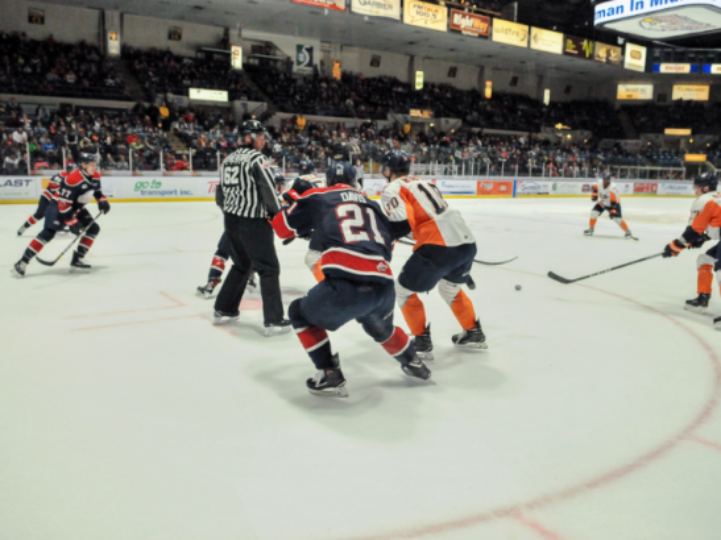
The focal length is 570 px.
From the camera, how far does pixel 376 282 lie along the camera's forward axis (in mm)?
3066

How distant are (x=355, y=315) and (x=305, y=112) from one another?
86.8 ft

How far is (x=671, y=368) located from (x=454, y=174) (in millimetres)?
18632

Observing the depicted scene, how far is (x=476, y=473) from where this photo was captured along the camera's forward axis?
2471 mm

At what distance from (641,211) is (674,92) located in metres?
28.0

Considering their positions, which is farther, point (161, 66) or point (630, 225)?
point (161, 66)

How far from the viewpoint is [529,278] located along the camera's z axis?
7.17 meters

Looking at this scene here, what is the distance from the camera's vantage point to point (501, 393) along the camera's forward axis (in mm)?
3442

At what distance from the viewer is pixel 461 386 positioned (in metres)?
3.54

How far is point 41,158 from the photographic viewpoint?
15.3 metres

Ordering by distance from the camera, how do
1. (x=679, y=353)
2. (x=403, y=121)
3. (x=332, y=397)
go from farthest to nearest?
1. (x=403, y=121)
2. (x=679, y=353)
3. (x=332, y=397)

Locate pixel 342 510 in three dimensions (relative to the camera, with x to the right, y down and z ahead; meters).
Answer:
(-0.07, 0.92, 2.17)

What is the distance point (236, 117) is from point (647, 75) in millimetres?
30007

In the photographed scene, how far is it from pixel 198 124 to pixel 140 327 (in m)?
19.9

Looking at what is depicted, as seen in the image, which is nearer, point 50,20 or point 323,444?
point 323,444

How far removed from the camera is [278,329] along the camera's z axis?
458 centimetres

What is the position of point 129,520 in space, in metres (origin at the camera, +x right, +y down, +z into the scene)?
(-0.84, 0.92, 2.08)

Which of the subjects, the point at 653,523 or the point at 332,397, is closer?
the point at 653,523

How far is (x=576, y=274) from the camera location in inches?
295

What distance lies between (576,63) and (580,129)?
6.18 metres

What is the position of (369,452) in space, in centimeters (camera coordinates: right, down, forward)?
(4, 85, 266)

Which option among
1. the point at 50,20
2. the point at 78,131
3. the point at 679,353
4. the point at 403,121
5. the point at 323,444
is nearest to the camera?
the point at 323,444

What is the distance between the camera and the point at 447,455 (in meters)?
2.64
